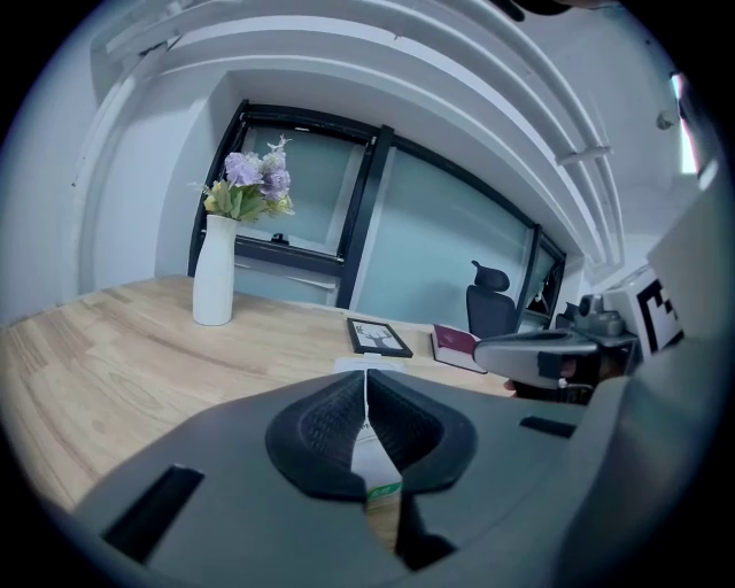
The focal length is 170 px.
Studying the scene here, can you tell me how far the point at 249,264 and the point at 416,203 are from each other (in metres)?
1.079

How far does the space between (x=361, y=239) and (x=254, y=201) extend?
65.2cm

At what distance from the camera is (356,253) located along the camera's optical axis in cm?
90.9

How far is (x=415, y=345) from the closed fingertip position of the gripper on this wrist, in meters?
0.432

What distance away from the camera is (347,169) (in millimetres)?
946

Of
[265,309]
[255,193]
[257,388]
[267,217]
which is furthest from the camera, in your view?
[267,217]

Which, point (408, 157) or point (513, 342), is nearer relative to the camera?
point (513, 342)

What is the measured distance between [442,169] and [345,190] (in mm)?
705

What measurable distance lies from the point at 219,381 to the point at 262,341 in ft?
0.455

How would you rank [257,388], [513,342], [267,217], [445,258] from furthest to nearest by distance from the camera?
[445,258] → [267,217] → [257,388] → [513,342]

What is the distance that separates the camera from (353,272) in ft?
3.036

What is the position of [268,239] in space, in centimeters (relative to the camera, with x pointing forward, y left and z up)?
(97.3, 60.7, 31.4)

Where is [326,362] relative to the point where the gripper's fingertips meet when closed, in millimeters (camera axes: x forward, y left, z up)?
(213, 85, -91)

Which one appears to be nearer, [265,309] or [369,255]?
[265,309]

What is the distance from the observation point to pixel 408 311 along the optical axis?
3.789 ft

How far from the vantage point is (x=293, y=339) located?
1.216ft

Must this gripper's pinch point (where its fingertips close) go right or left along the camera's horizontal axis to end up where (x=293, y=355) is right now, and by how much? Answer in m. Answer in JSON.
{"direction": "left", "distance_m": 0.150}

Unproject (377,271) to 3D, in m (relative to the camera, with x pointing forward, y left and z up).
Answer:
(1.066, -0.072, 0.113)

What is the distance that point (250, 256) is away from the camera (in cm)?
82.5

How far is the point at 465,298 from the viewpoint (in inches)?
48.97

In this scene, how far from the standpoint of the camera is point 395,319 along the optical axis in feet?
3.755

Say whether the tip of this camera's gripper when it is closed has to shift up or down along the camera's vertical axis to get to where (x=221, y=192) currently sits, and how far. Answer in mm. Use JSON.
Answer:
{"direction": "up", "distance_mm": 247}

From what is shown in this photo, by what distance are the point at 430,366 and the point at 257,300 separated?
1.872ft

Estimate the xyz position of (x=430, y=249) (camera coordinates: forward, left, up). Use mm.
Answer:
(1109, -434, 270)

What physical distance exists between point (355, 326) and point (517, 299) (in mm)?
1755

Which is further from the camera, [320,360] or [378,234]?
[378,234]

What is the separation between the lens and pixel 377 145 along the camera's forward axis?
2.691 feet
